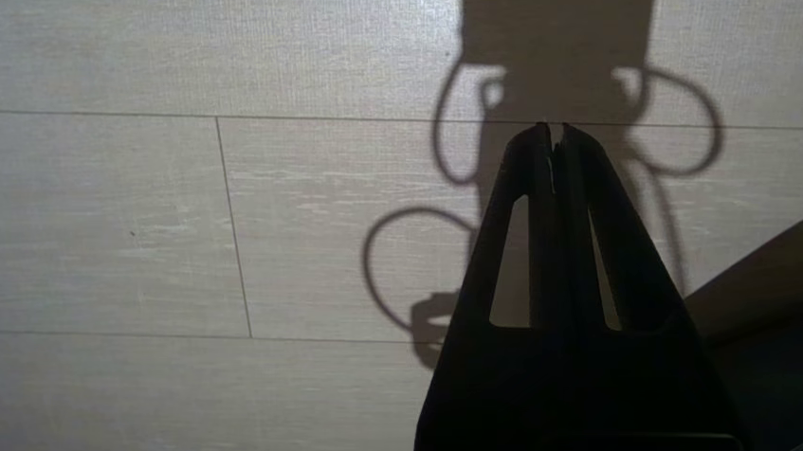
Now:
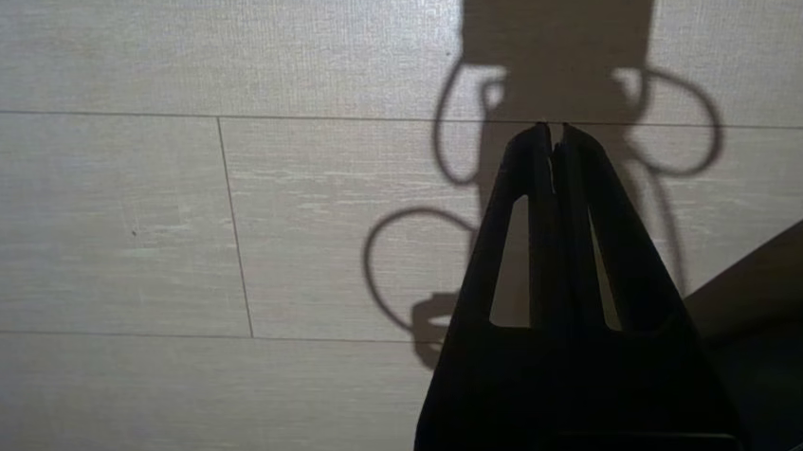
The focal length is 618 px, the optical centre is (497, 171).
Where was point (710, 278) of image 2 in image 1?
[710, 278]
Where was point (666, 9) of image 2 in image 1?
[666, 10]
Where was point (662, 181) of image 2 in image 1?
[662, 181]
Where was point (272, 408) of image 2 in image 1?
[271, 408]
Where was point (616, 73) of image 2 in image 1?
[616, 73]
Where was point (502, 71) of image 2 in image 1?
[502, 71]
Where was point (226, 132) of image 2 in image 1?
[224, 132]
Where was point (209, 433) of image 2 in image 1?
[207, 433]
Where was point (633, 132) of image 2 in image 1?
[633, 132]
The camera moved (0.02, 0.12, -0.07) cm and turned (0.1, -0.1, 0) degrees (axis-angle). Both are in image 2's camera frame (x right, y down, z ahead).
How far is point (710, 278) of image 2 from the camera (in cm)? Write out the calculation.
Same point in image 1: (710, 278)
Lens distortion: small
Corrected for the turn = (710, 278) rotated by (-0.1, 0.1, 0) degrees = (711, 279)
Shift in x = 711 − 710 = 1 px, too small to triangulate
Estimated depth ≈ 49.8 cm
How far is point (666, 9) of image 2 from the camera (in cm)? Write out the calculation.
Same point in image 1: (666, 10)
Lens distortion: small
Corrected for the turn = (666, 10) rotated by (-0.1, 0.1, 0) degrees = (667, 11)
Shift in y = 11 − 9 = 2 px, too small to triangulate
Estimated depth ≈ 41.8 cm
